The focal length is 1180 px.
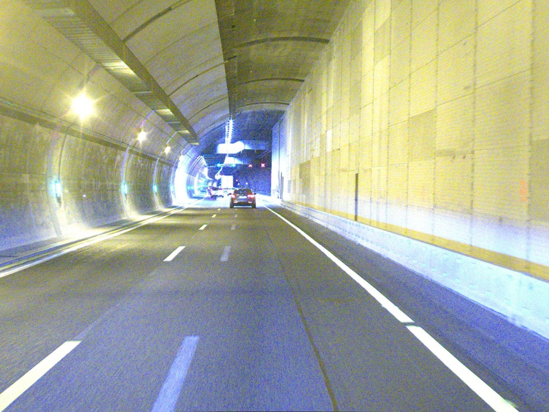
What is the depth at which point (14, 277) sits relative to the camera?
19.0 metres

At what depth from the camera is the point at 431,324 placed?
12.7m

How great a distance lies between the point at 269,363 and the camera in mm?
9867

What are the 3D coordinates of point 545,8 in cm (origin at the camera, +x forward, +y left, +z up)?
(1540, -354, 257)

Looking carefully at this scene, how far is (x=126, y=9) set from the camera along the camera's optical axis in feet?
96.3

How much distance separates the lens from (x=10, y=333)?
11.9 metres

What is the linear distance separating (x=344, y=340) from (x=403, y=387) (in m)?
2.58

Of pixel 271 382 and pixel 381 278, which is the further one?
pixel 381 278

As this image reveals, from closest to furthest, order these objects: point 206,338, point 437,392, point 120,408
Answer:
1. point 120,408
2. point 437,392
3. point 206,338

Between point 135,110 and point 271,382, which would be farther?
point 135,110

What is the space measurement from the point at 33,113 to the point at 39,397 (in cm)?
2067

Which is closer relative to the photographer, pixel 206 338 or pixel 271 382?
pixel 271 382

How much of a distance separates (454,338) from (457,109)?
11016mm

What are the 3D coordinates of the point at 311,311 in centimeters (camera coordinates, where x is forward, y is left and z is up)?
(1398, -44, -125)

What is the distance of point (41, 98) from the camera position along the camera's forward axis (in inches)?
1117

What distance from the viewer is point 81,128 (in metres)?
35.9

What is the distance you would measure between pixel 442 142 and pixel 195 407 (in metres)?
16.6

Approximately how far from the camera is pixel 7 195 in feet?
86.8

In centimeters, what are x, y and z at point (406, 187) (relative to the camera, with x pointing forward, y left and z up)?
(2980, -333, 45)

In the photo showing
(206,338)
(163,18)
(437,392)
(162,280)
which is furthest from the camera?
(163,18)

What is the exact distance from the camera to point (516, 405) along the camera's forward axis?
814 centimetres

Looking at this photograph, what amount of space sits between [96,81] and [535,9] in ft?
65.3

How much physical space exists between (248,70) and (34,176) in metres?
36.7
